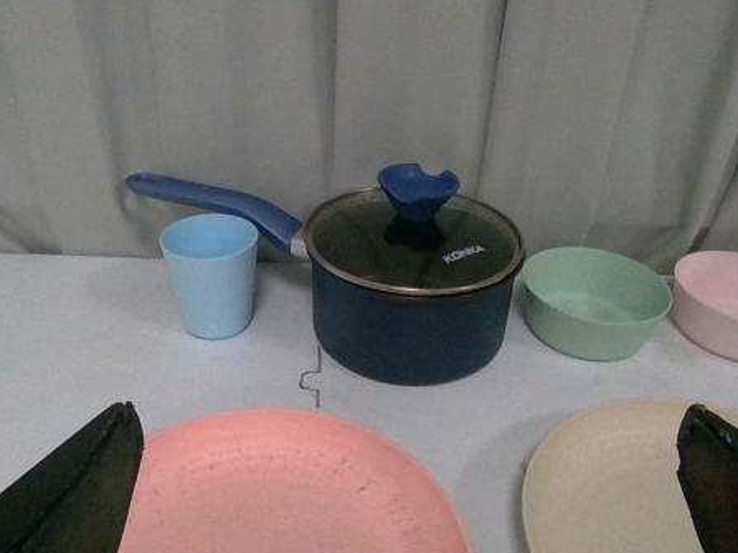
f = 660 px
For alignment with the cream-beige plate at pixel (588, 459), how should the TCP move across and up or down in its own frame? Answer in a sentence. The gripper is lined up with the cream-beige plate at pixel (588, 459) once it moves 15.4 cm right and 24.8 cm down.
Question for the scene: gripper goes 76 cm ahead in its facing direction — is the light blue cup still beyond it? No
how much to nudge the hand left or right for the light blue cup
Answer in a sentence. Relative to the jaws, the side-to-side position of the light blue cup is 9.9 cm left.
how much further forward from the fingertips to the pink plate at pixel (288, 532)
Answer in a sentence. For the fingertips to be even with the pink plate at pixel (288, 532), the arm must advance 17.9 cm.
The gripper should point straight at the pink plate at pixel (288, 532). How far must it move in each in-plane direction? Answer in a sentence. To aim the arm at the pink plate at pixel (288, 532), jog it 3.7 cm left and 25.6 cm down.
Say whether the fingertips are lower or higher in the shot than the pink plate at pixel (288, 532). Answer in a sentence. The fingertips are higher in the shot.
